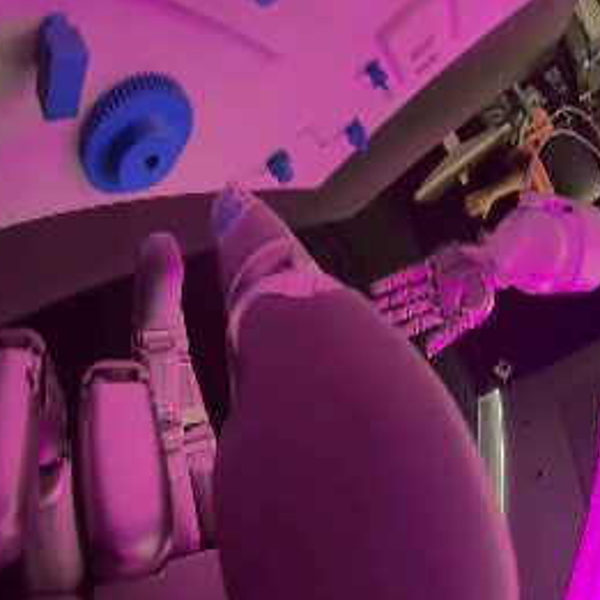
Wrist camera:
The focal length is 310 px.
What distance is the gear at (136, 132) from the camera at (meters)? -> 0.125 meters.
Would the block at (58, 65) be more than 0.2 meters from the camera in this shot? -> no
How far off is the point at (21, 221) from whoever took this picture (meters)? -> It's 0.127 meters away.
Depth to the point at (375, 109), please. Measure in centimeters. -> About 31.8 centimeters from the camera.
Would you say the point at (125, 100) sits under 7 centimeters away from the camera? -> no
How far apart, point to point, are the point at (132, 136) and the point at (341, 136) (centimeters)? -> Best guess: 25.3 centimeters.
